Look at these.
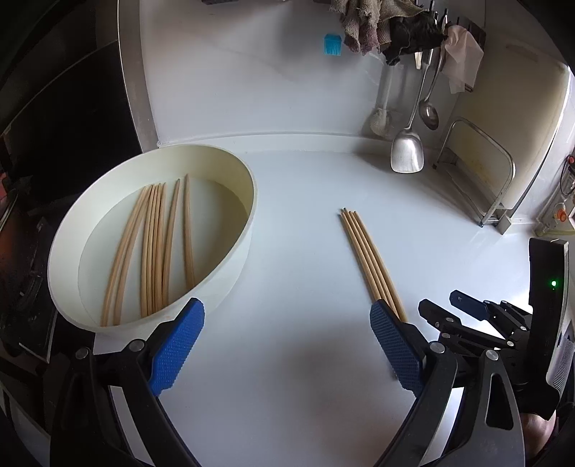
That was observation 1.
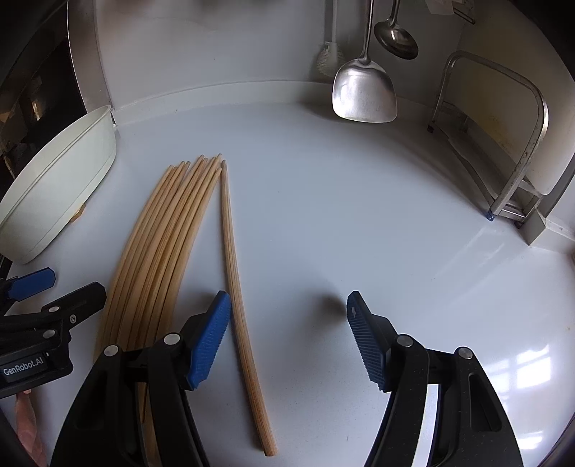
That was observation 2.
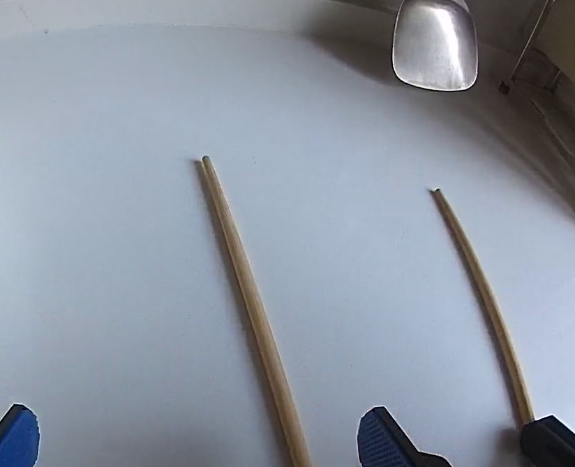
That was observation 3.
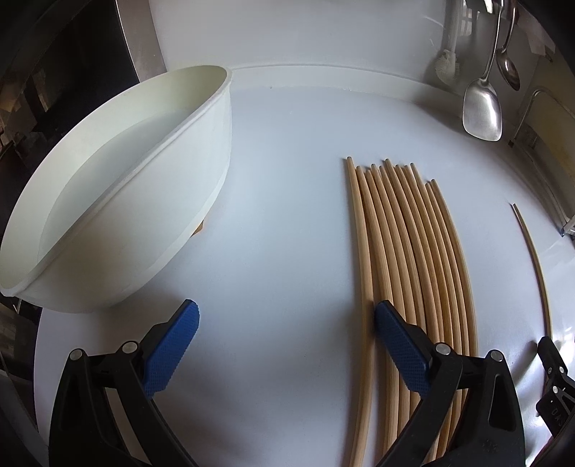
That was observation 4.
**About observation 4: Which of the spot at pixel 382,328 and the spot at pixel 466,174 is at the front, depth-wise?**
spot at pixel 382,328

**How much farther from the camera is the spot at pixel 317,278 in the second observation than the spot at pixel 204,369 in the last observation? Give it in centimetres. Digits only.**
3.4

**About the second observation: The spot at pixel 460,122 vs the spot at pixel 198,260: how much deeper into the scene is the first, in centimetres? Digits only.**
11.4

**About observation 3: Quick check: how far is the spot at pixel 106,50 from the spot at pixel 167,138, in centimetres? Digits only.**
12.9

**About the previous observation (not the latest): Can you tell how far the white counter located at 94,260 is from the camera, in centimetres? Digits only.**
17.9

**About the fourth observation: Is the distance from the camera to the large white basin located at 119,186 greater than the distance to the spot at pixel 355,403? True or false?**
False.

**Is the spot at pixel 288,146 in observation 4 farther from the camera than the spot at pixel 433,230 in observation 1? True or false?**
False.

